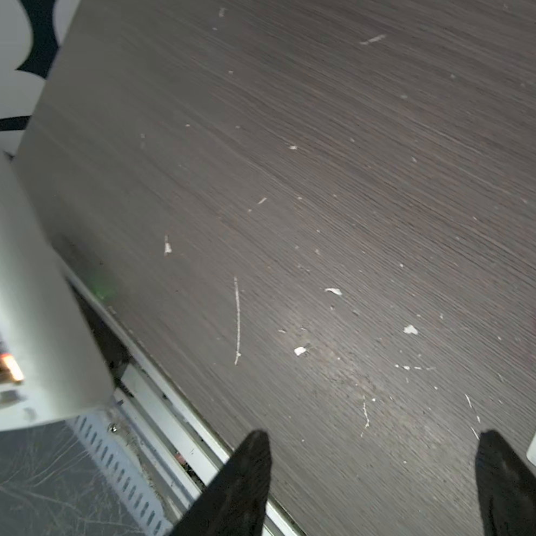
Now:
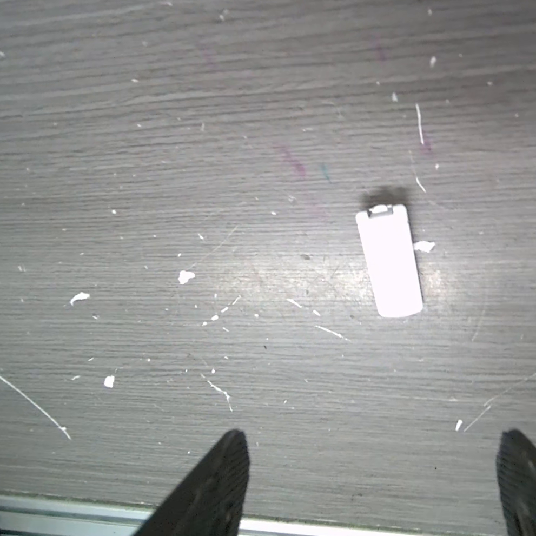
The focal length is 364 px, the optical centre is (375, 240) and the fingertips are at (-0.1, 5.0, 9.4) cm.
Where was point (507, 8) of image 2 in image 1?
out of view
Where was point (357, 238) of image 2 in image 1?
out of view
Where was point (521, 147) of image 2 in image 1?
out of view
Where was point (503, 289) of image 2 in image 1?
out of view
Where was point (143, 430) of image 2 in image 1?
[288, 398]
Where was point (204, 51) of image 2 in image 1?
[526, 233]
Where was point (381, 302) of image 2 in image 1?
[534, 450]
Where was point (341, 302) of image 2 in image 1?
[501, 425]
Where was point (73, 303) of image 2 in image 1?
[327, 291]
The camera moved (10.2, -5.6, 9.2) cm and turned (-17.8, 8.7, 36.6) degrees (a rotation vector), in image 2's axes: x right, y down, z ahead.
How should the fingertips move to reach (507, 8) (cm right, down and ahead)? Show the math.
Same point in image 1: out of view, so can't triangulate
Estimated depth ≈ 14.9 cm
Right of the camera ≈ 5.4 cm
Down from the camera ≈ -8.9 cm
From the fingertips = (right, down, depth) − fingertips = (5.4, -8.9, 14.9) − (-0.1, 5.0, 9.4) = (5.5, -13.9, 5.5) cm
Is that point where the fingertips would close? no
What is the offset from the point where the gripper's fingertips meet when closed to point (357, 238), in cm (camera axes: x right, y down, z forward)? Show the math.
Same point in image 1: out of view, so can't triangulate
Estimated depth ≈ 19.1 cm
Right of the camera = (x − centre x) × depth / focal length = (357 − 375) × 19.1 / 364 = -0.9 cm
Down from the camera = (y − centre y) × depth / focal length = (238 − 240) × 19.1 / 364 = -0.1 cm
From the fingertips = (right, down, depth) − fingertips = (-0.9, -0.1, 19.1) − (-0.1, 5.0, 9.4) = (-0.8, -5.1, 9.7) cm
Is that point where the fingertips would close? no
